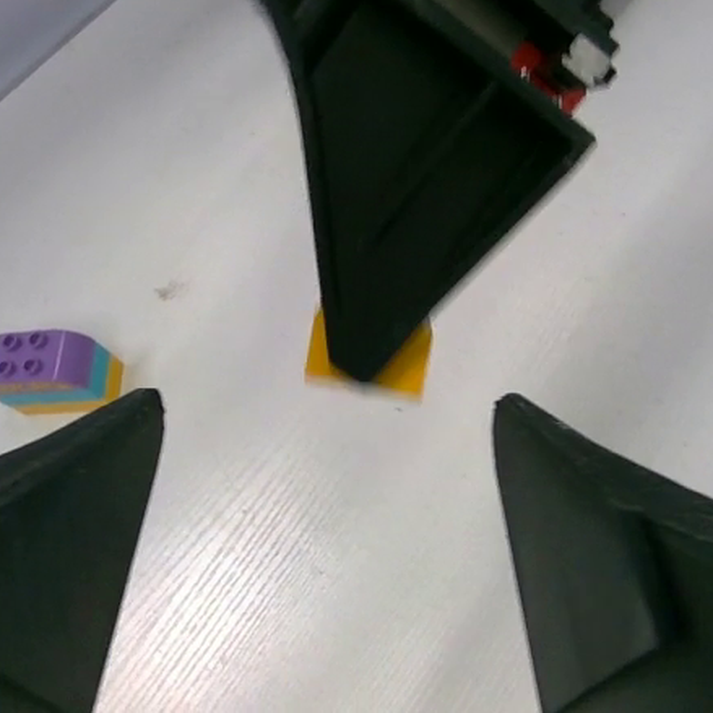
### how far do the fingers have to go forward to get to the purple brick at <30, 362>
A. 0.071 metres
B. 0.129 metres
B. 0.129 metres

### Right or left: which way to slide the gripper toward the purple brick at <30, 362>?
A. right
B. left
B. left

